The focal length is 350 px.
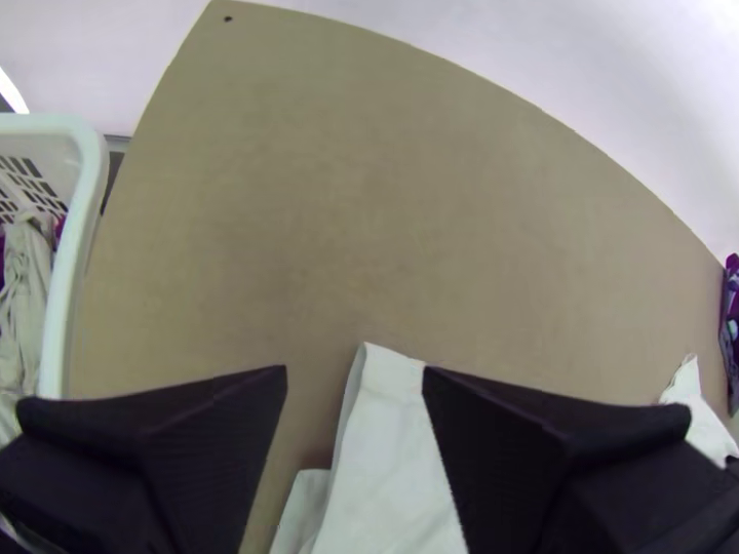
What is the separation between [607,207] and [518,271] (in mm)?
163

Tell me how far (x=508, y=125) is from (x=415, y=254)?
0.515 ft

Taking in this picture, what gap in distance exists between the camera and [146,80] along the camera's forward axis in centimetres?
31.5

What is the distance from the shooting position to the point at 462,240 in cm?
23.4

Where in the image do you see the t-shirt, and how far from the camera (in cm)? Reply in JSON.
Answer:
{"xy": [388, 451], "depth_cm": 19.3}

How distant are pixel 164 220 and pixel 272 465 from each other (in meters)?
0.153

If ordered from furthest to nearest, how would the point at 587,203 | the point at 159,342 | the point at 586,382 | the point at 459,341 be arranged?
the point at 587,203 → the point at 586,382 → the point at 459,341 → the point at 159,342

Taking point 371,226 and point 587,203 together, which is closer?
point 371,226

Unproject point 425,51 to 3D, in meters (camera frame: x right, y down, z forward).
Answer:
(0.050, -0.192, 0.256)

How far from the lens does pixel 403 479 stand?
0.196 meters

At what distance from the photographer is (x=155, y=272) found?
6.70 inches

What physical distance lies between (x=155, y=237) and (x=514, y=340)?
243mm

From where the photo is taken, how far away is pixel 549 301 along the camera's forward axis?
25.4 cm

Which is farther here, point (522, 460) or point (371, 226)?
point (371, 226)

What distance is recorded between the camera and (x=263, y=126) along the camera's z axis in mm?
202

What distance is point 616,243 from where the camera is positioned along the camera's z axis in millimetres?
300

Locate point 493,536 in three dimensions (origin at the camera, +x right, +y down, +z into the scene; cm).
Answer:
(2.9, 5.9, 6.2)

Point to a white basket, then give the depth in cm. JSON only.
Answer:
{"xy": [75, 246], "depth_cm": 15.9}

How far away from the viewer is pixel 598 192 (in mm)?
303
